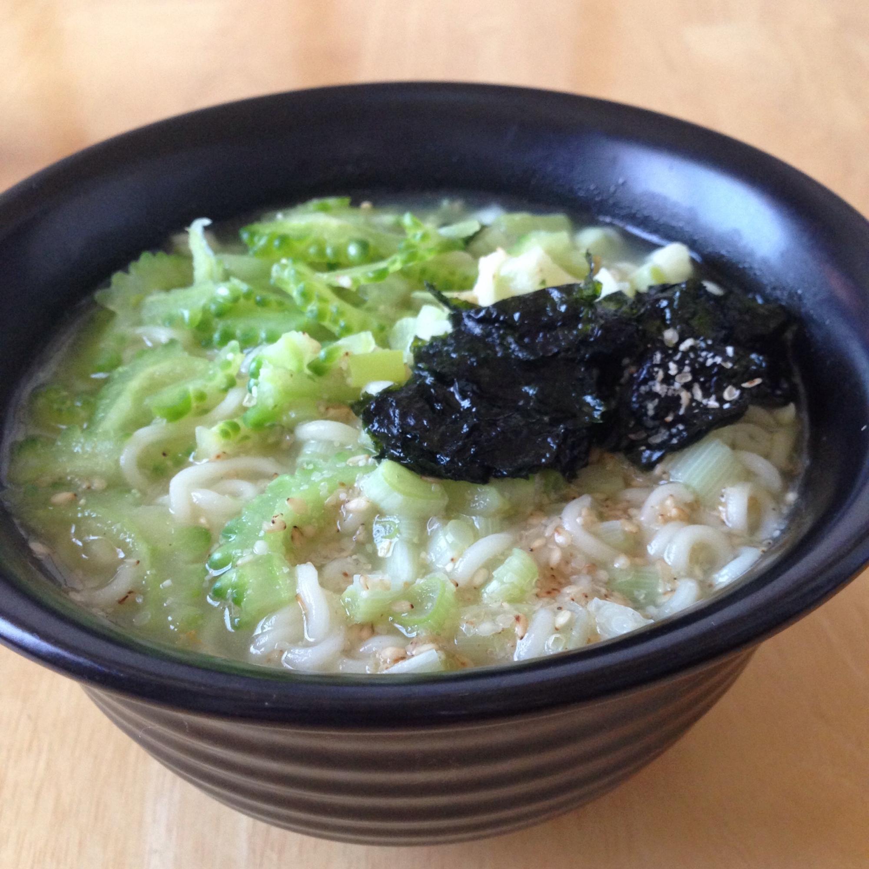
Tell me how far into the scene pixel 374,398 sits, measured from the camera. Answer in a sentence. -> The camera is separated from pixel 374,398 by 26.1 cm.
Can you measure pixel 542,534 to the nori piece at 578,380? Answer in a sentence. -> A straight line from pixel 542,534 to the nori piece at 578,380 would be 3.1 cm long.
What depth would a depth sensor at the camera report for the nori piece? Answer in a sentence. -> The z-distance from the camera to the nori piece is 26.3 cm.
what is distance of pixel 408,420 to the camera
Answer in a sentence. -> Pixel 408,420 has a depth from the camera of 25.5 cm.
Find the depth of pixel 542,534. Answer in a sentence. -> Pixel 542,534 has a depth from the camera of 25.3 cm.
